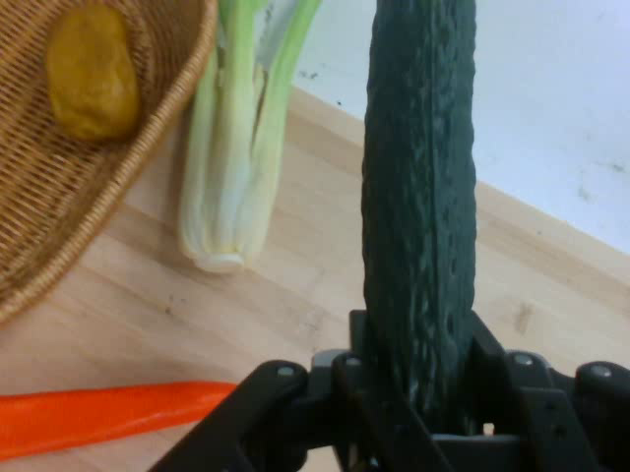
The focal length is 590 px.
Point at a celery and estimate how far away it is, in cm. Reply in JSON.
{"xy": [241, 167], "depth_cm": 36.2}
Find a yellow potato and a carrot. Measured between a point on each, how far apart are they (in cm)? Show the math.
Yellow potato: at (93, 74), depth ≈ 35.2 cm
Carrot: at (107, 418), depth ≈ 33.0 cm
Difference across the image ≈ 19.6 cm
Depth difference = 35.2 − 33.0 = 2.2 cm
Straight-line distance = √(difference across the image² + depth difference²) = √(19.6² + 2.2²) = 19.7 cm
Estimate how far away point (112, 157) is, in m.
0.384
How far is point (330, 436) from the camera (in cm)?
13.4
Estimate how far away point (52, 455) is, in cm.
33.4
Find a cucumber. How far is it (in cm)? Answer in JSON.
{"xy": [419, 197], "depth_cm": 14.7}
